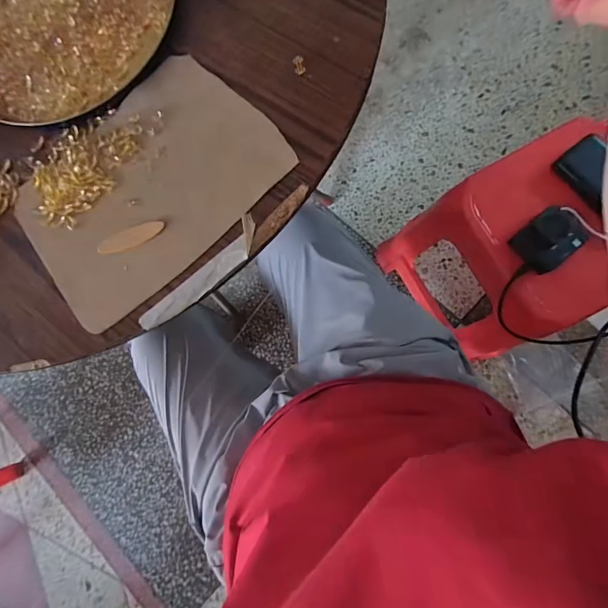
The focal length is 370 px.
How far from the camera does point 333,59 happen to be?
365mm

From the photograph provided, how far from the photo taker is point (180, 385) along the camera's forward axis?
52.2 centimetres

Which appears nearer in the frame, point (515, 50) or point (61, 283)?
point (61, 283)

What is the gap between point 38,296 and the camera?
0.38 metres

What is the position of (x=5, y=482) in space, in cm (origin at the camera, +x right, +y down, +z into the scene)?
(-92.9, 55.5, 115.4)

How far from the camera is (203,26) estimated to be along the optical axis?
1.254 feet

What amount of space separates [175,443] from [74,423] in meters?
0.83

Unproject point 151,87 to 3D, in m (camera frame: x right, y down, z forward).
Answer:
(-0.160, -0.228, 0.376)

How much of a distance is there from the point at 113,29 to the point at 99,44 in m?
0.02

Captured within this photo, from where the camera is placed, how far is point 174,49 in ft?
1.25

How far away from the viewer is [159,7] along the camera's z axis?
38.7 cm

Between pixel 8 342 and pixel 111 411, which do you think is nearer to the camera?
pixel 8 342

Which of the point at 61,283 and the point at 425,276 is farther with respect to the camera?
the point at 425,276

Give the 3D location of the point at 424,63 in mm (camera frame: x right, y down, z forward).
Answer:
(361, -727, 1100)

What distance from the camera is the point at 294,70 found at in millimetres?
369

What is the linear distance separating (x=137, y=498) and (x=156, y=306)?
96.9 centimetres

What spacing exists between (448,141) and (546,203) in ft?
1.88

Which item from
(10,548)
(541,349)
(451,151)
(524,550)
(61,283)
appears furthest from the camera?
(10,548)

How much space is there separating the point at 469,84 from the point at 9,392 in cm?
168.6

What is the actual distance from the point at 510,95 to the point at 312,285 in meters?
0.97

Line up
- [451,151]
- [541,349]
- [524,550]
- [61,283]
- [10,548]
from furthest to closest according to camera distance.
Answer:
[10,548], [451,151], [541,349], [61,283], [524,550]

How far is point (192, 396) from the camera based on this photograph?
1.676ft

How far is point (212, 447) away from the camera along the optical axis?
0.47 meters
